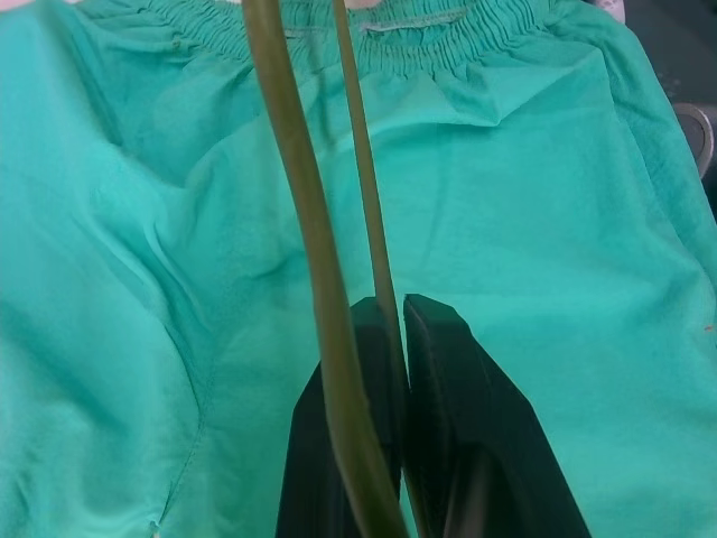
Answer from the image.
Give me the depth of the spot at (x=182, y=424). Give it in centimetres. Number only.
16.3

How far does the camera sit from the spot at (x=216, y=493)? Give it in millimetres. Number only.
158

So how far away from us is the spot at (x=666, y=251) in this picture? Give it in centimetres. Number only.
17.9

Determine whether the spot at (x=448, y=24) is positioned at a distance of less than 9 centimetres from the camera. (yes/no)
no

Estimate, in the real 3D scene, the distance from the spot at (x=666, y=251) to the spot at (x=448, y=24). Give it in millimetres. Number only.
145

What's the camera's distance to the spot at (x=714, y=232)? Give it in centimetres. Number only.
18.3

